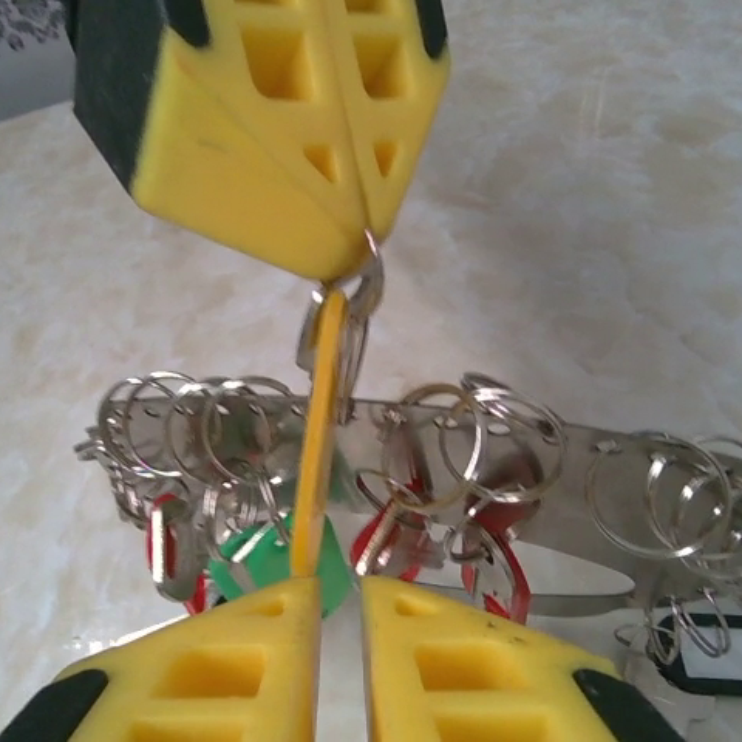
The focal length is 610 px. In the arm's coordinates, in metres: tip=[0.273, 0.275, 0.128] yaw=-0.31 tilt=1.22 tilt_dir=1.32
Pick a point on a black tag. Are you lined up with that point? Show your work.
Black tag: pixel (741, 674)
Where the gripper would land if it went straight down: below the image
Gap right in the image ≈ 0.100 m
Gap up in the image ≈ 0.019 m
Image right, in the arm's axes = (cos(yaw), sin(yaw)) = (cos(-0.31), sin(-0.31)) = (0.952, -0.305)
Image up, in the arm's axes = (-sin(yaw), cos(yaw)) = (0.305, 0.952)
Move = gap right × image right + gap up × image up = 0.100 × (0.952, -0.305) + 0.019 × (0.305, 0.952) = (0.101, -0.012) m
Goal = tip + move = (0.273, 0.275) + (0.101, -0.012) = (0.374, 0.263) m
Distance to move = √(0.101² + (-0.012)²) = 0.102 m
Lined up (within 0.02 m)? 0.102 ≥ 0.02, so no
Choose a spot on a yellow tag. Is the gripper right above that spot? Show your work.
Yellow tag: pixel (323, 418)
Where the gripper would land if it went straight down: below the image
Gap right in the image ≈ 0.000 m
Gap up in the image ≈ 0.024 m
Image right, in the arm's axes = (cos(yaw), sin(yaw)) = (cos(-0.31), sin(-0.31)) = (0.952, -0.305)
Image up, in the arm's axes = (-sin(yaw), cos(yaw)) = (0.305, 0.952)
Move = gap right × image right + gap up × image up = 0.000 × (0.952, -0.305) + 0.024 × (0.305, 0.952) = (0.007, 0.023) m
Goal = tip + move = (0.273, 0.275) + (0.007, 0.023) = (0.280, 0.298) m
Distance to move = √(0.007² + 0.023²) = 0.024 m
Lined up (within 0.02 m)? 0.024 ≥ 0.02, so no
